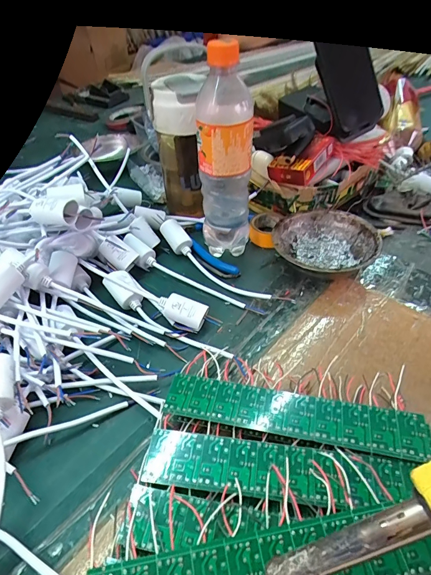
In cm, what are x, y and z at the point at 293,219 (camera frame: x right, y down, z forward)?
(10.4, -9.1, 49.3)

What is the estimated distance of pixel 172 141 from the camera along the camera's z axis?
0.474m

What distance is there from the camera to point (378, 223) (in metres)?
0.543

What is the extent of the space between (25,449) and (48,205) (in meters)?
0.237

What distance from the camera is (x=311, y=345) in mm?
380

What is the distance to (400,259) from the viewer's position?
1.567ft

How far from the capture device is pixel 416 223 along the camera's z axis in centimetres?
52.6

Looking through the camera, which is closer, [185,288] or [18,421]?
[18,421]

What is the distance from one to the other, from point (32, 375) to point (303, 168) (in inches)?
15.33

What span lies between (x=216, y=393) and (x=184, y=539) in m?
0.107

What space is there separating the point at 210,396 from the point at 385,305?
9.28 inches

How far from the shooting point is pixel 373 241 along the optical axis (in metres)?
0.452

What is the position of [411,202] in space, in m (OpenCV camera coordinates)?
(0.291, -0.125, 0.548)

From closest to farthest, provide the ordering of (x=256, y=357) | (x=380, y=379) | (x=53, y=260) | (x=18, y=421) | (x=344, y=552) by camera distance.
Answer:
(x=344, y=552) < (x=18, y=421) < (x=380, y=379) < (x=256, y=357) < (x=53, y=260)

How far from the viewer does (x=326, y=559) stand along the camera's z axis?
18.0 centimetres

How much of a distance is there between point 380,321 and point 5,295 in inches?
15.23

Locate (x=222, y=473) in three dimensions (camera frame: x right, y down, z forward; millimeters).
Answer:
(5, 134, 268)

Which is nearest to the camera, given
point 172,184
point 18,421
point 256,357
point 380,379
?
point 18,421

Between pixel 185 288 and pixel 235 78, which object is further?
pixel 185 288

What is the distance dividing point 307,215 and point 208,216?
0.455 feet

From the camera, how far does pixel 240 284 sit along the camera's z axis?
46.2 centimetres

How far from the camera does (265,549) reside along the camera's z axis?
22.2cm

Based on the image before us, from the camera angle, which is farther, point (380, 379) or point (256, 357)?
point (256, 357)
